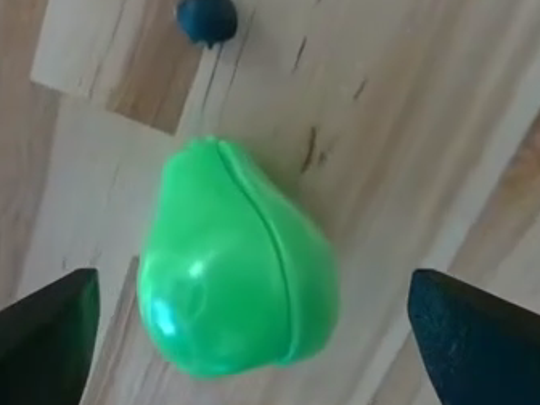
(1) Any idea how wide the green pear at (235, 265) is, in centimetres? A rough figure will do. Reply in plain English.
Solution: The width of the green pear at (235, 265) is 5 centimetres.
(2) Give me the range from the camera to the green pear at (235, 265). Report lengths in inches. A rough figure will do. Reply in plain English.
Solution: The distance between the lens and the green pear at (235, 265) is 5 inches.
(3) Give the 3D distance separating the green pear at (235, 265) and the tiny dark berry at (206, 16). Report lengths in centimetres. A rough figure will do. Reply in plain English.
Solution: As the crow flies, the green pear at (235, 265) to the tiny dark berry at (206, 16) is 6 centimetres.
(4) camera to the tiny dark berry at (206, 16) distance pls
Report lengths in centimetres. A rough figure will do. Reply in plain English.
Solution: The camera is separated from the tiny dark berry at (206, 16) by 13 centimetres.
